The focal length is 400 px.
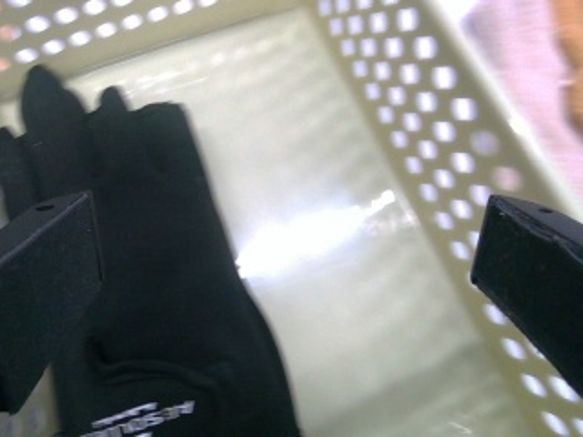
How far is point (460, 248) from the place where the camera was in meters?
0.183

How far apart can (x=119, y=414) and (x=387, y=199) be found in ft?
0.521

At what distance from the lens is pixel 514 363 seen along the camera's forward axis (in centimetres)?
17.3

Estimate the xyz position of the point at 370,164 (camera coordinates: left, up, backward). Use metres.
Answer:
(-0.041, 0.028, -0.212)

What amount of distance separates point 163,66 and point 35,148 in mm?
82

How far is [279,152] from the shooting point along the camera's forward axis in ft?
0.690

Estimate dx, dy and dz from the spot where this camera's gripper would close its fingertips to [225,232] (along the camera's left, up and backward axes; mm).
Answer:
(33, -4, -73)

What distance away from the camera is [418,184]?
19.5cm

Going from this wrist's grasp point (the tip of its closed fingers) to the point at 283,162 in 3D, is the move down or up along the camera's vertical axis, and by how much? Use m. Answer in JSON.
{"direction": "up", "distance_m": 0.031}

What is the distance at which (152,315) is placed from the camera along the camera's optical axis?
0.169 m

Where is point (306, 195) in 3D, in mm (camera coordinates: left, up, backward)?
(-8, 12, -204)

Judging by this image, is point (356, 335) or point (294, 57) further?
point (294, 57)

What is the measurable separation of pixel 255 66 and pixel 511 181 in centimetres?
14.7

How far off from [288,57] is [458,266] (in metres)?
0.146

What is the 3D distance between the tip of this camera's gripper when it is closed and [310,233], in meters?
0.086

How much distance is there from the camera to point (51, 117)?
195 mm

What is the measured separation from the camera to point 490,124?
0.145 m

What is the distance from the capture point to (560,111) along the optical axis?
21.1cm

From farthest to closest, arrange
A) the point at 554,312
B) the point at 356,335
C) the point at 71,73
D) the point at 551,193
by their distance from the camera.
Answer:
the point at 71,73 → the point at 356,335 → the point at 551,193 → the point at 554,312

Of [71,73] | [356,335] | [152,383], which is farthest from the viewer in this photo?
[71,73]

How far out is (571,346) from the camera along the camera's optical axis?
0.066m

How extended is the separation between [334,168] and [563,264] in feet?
0.488

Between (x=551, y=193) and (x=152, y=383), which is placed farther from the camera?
(x=152, y=383)

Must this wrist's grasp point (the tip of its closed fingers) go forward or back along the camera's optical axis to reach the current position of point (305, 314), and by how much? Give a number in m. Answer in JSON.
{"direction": "forward", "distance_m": 0.073}

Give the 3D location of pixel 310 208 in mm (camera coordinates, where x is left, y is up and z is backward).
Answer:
(-9, 5, -202)

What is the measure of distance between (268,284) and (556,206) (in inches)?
4.57
